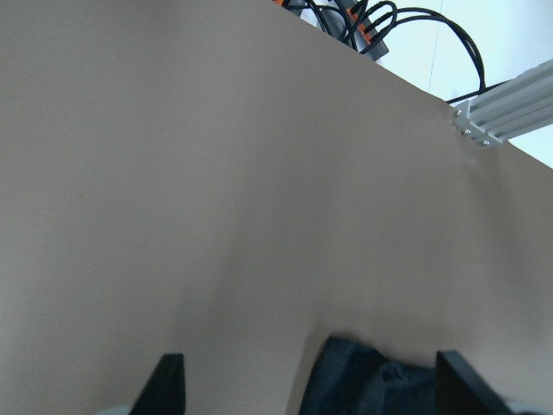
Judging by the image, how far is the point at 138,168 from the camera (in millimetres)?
300

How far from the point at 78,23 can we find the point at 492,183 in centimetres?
43.5

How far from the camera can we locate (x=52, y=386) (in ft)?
0.795

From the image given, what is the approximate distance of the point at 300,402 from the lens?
308 millimetres

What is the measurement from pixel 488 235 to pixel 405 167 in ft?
0.417

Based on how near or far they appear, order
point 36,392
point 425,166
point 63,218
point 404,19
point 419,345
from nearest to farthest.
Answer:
point 36,392 < point 63,218 < point 419,345 < point 425,166 < point 404,19

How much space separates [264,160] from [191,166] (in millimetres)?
62

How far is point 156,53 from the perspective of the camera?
32.9 cm

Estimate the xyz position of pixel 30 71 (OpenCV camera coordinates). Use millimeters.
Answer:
(-170, -94, 287)

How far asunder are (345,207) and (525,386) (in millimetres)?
282

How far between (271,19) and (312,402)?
1.081 feet

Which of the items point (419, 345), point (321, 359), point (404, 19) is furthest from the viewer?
point (404, 19)

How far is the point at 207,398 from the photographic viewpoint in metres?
0.279

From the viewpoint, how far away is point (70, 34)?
305 mm

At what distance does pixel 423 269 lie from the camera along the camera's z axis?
39.7 cm

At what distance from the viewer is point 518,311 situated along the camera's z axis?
44.9cm

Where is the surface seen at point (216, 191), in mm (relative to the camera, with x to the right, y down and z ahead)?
(-46, -12, 321)

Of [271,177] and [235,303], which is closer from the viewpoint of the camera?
[235,303]

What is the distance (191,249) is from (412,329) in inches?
8.46

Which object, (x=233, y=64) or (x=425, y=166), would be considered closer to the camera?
(x=233, y=64)

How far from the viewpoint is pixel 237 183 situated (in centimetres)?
33.1

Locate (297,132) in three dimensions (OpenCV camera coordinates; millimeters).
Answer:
(19, -67, 368)

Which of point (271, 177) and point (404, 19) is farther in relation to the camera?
point (404, 19)
